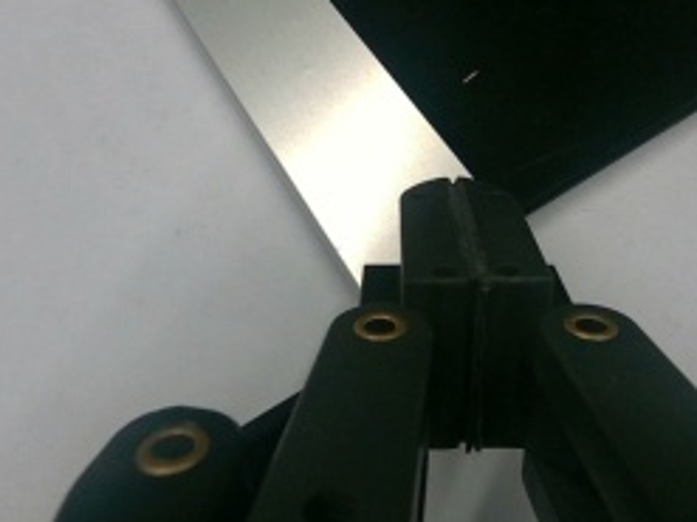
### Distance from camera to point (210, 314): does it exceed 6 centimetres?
yes

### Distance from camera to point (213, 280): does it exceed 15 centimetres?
no

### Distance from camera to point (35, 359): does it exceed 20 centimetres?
no

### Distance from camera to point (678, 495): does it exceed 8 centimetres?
no

